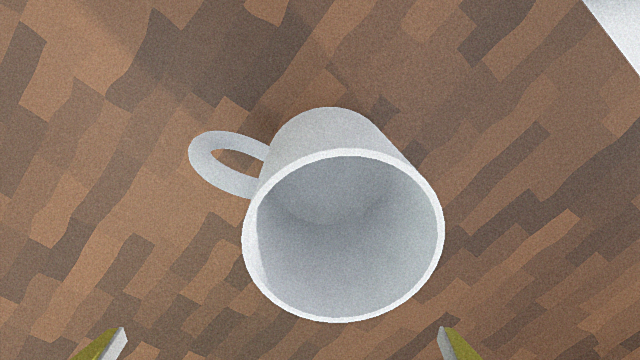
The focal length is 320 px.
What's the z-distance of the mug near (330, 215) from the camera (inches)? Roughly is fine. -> 9
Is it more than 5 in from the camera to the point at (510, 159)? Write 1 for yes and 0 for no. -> 1
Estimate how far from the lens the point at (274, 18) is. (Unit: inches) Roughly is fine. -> 7
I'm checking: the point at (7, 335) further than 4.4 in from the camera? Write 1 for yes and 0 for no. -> 1
